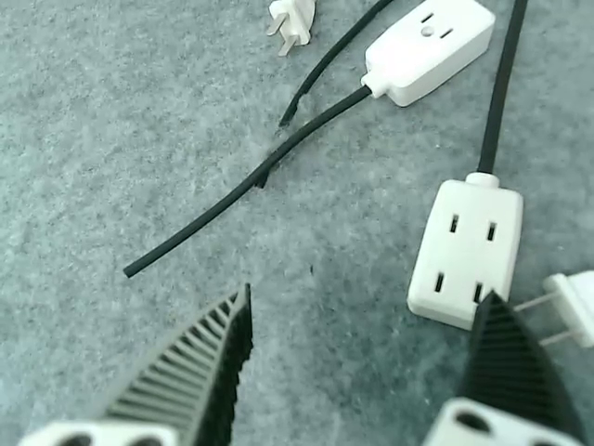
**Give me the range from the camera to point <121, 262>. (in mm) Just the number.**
198

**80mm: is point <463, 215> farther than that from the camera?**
Yes

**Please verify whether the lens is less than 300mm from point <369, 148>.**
Yes

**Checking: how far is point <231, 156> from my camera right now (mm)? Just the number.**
205

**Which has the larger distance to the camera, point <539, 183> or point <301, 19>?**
point <301, 19>

